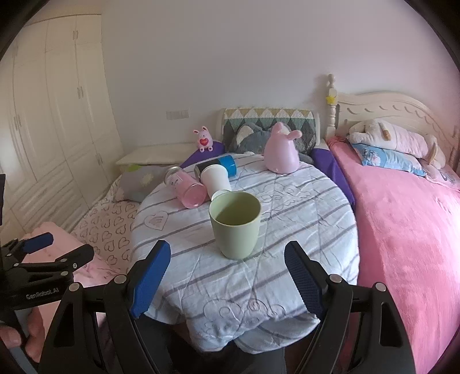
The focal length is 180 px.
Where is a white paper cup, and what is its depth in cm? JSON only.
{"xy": [216, 180], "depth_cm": 42.1}
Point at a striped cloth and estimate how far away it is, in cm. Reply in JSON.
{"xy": [301, 229], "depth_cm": 33.0}
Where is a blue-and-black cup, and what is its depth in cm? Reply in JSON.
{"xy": [231, 166], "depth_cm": 49.5}
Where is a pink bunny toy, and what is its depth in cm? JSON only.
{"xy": [280, 153], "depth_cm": 49.0}
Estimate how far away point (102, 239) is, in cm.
94.0
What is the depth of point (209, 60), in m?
1.110
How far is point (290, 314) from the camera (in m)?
0.218
